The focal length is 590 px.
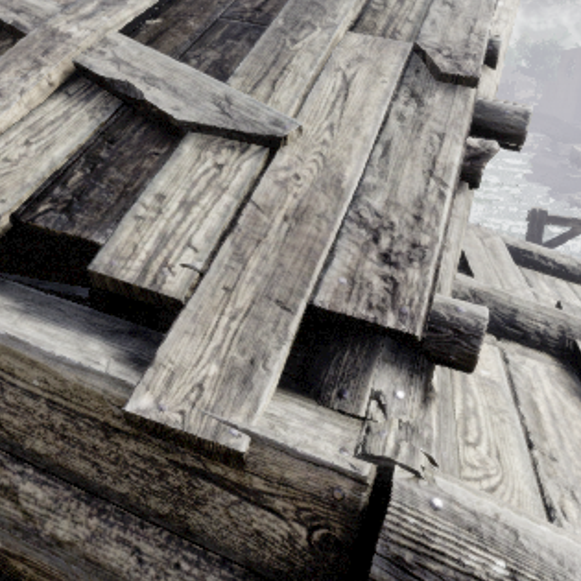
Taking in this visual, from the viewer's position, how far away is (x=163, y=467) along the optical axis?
179 centimetres

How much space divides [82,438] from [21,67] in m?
1.97

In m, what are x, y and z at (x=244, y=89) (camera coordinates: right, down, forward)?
(-0.23, -0.98, 2.77)

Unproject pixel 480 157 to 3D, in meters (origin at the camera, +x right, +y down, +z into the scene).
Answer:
(0.85, -0.61, 2.69)

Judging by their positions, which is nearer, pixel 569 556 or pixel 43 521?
pixel 569 556

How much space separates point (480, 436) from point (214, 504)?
1.08 meters

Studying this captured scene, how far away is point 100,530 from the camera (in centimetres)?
186

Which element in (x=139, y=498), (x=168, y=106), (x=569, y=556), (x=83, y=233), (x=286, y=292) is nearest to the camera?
(x=569, y=556)

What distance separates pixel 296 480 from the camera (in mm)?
1683

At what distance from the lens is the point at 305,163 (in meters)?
2.47

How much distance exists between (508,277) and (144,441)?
328cm

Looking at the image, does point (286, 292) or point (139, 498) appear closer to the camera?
point (139, 498)

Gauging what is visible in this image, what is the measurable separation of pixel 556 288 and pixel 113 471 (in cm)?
434

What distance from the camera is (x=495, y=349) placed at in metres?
3.33

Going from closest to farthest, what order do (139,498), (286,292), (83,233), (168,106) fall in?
(139,498) → (286,292) → (83,233) → (168,106)

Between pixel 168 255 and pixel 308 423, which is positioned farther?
pixel 168 255

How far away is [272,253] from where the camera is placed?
214cm

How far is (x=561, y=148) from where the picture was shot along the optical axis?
60.6 meters

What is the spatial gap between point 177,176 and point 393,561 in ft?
5.15

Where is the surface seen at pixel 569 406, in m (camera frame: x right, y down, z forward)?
(1.28, 0.53, 2.90)

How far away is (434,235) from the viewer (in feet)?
7.41

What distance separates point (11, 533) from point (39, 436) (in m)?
0.32

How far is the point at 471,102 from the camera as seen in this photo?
291cm
